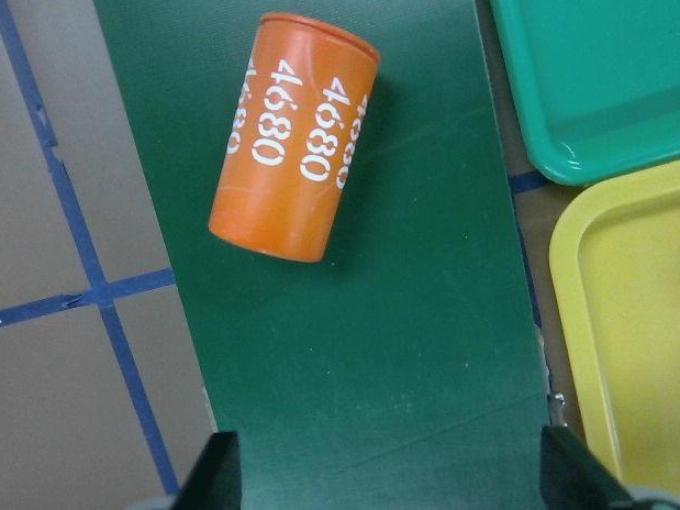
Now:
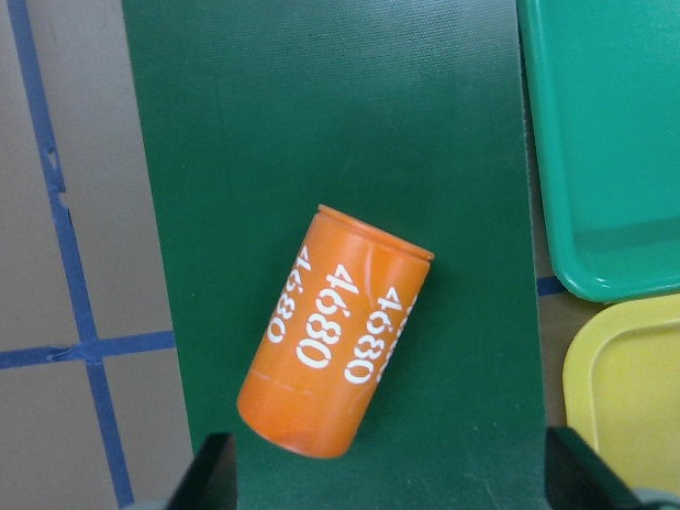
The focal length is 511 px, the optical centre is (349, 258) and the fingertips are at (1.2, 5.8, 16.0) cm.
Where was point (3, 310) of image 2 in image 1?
[16, 266]
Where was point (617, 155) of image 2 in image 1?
[584, 38]
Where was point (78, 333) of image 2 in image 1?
[88, 279]
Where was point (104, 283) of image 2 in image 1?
[105, 228]
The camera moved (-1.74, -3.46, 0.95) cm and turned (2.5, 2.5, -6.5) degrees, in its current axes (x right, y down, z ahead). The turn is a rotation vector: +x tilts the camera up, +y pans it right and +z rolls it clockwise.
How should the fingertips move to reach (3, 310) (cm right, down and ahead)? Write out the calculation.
Same point in image 1: (16, 266)
Lens distortion: small
Without the rotation = (16, 266) rotated by (-2.5, -2.5, 6.5) degrees = (-17, 249)
Parallax in y = 249 - 310 = -61 px
Pixels from centre = 249 - 258 = -9 px
Depth = (focal length * move down - pixels from centre * move ahead) / parallax = (511 * (-3.46) - (-9) * 0.95) / (-61) = (-1768.06 - (-8.55)) / (-61) = -1759.51 / (-61) = 28.8 cm
Right of the camera = (x - centre x) * depth / focal length = (3 - 349) * 28.8 / 511 = -19.5 cm
Down from the camera = (y - centre y) * depth / focal length = (310 - 258) * 28.8 / 511 = 2.9 cm
From the fingertips = (right, down, depth) - fingertips = (-19.5, 2.9, 28.8) - (1.2, 5.8, 16.0) = (-20.7, -2.9, 12.8) cm
Would closing now pinch that exact spot? no
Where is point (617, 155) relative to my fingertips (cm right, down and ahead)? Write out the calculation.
Same point in image 1: (584, 38)
Lens distortion: small
Without the rotation = (584, 38) rotated by (-2.5, -2.5, 6.5) degrees = (575, 93)
Parallax in y = 93 - 155 = -62 px
Pixels from centre = 93 - 258 = -165 px
Depth = (focal length * move down - pixels from centre * move ahead) / parallax = (511 * (-3.46) - (-165) * 0.95) / (-62) = (-1768.06 - (-156.75)) / (-62) = -1611.31 / (-62) = 26.0 cm
Right of the camera = (x - centre x) * depth / focal length = (617 - 349) * 26.0 / 511 = 13.6 cm
Down from the camera = (y - centre y) * depth / focal length = (155 - 258) * 26.0 / 511 = -5.2 cm
From the fingertips = (right, down, depth) - fingertips = (13.6, -5.2, 26.0) - (1.2, 5.8, 16.0) = (12.4, -11.0, 10.0) cm
Would closing now pinch that exact spot? no
